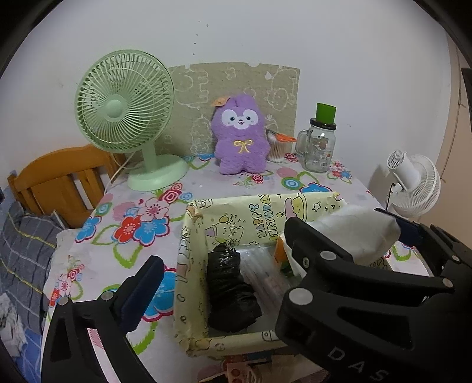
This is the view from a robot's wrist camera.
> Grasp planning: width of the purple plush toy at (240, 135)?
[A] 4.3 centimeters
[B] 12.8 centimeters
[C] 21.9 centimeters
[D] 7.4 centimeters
B
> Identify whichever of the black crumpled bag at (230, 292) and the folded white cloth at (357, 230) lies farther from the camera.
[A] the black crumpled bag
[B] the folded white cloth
A
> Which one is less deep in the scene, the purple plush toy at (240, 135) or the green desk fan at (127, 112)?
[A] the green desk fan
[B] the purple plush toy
A
